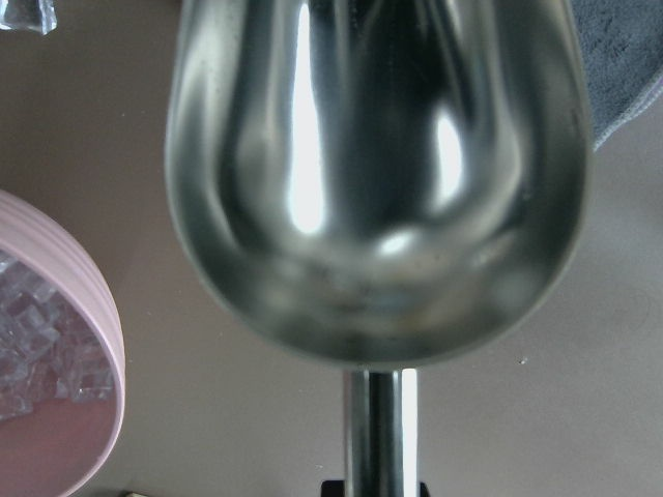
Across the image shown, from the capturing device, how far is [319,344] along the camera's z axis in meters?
0.119

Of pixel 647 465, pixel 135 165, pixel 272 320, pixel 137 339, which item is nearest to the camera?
pixel 272 320

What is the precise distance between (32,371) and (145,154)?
14.0 cm

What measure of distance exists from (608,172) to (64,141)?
0.338 m

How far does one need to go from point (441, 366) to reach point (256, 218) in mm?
292

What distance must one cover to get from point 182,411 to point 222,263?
0.889ft

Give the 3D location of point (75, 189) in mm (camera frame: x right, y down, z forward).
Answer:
(-147, -32, 272)

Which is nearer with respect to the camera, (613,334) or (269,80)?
(269,80)

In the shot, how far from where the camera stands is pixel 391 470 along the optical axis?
9.8cm

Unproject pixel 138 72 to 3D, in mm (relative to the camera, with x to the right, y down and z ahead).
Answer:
(-101, -90, 249)

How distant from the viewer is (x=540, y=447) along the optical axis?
0.459 m

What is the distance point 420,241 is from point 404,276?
0.012 metres

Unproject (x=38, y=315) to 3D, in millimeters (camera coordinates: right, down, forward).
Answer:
(-152, 35, 247)

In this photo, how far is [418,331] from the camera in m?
0.126

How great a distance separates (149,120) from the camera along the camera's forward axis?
26.1 cm

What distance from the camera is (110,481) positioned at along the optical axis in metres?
0.389

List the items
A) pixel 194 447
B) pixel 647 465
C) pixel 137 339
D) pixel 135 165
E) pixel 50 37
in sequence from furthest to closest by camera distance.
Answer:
pixel 647 465 → pixel 194 447 → pixel 137 339 → pixel 135 165 → pixel 50 37

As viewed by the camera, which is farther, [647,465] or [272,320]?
[647,465]

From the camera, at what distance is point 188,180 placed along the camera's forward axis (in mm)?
141

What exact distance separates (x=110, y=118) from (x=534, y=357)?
358 millimetres

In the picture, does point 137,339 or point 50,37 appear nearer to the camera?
point 50,37

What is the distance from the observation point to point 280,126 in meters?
0.135

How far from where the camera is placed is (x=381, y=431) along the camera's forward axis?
0.099 m
